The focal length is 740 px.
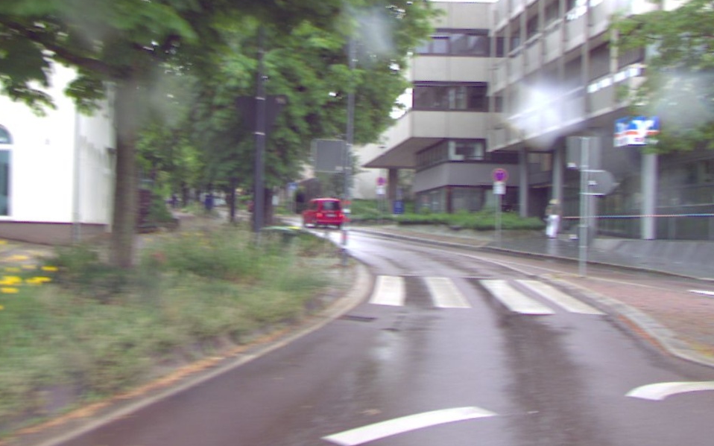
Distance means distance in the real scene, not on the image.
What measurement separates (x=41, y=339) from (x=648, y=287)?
14.1 meters

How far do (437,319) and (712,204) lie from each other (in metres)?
24.1

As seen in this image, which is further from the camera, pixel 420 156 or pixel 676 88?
pixel 420 156

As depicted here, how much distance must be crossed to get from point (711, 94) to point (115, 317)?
9259 mm

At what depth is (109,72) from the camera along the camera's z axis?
8.75 m

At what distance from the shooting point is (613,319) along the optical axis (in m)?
11.1

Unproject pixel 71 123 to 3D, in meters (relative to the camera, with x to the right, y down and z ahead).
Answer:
(-7.50, -2.54, 18.58)

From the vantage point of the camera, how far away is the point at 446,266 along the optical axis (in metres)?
20.2

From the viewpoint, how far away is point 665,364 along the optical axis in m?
8.02

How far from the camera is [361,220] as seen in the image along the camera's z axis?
51711 mm

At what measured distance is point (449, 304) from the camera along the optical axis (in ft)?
40.0

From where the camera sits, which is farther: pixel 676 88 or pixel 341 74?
pixel 341 74

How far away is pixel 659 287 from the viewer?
16.8 metres

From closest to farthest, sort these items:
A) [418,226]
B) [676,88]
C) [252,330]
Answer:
[252,330]
[676,88]
[418,226]

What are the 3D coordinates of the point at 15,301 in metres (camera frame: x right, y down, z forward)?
(-3.00, 0.67, 6.14)

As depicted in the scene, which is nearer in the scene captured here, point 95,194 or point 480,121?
point 95,194

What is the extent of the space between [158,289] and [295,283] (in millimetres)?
2457

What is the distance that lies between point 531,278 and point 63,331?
42.9ft

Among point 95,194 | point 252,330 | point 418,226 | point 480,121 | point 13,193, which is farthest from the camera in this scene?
point 480,121

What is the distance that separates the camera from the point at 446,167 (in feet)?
168

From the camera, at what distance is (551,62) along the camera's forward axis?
38.4 metres

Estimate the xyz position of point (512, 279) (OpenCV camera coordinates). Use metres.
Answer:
(3.31, 1.19, 16.81)

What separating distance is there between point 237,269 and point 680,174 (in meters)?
31.3
